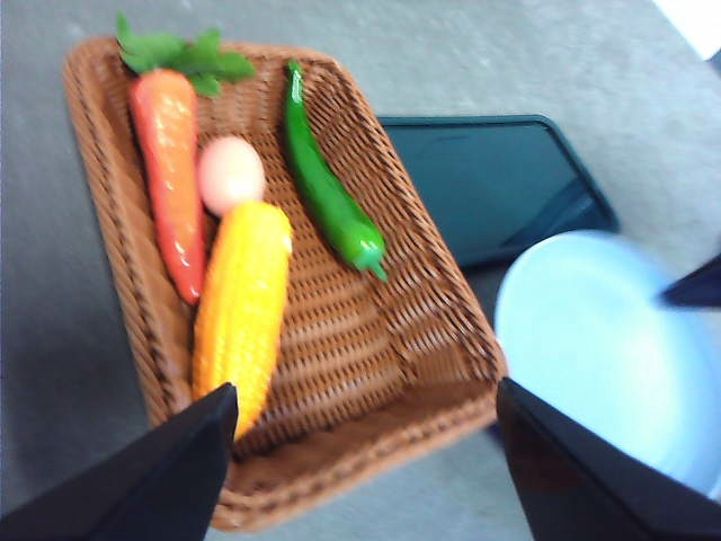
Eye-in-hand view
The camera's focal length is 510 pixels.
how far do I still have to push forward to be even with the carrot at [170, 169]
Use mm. 207
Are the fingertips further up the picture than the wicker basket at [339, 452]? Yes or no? yes
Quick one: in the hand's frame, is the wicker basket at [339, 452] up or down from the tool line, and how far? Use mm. down 106
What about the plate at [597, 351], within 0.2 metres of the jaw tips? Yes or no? no
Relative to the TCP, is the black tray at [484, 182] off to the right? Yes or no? yes
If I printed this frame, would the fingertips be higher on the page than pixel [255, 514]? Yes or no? yes
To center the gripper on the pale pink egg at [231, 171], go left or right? left
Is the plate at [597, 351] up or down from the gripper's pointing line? down
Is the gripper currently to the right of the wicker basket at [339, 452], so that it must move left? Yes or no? yes
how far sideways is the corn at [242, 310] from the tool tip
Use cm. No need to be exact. left 7
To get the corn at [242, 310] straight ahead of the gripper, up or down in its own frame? down
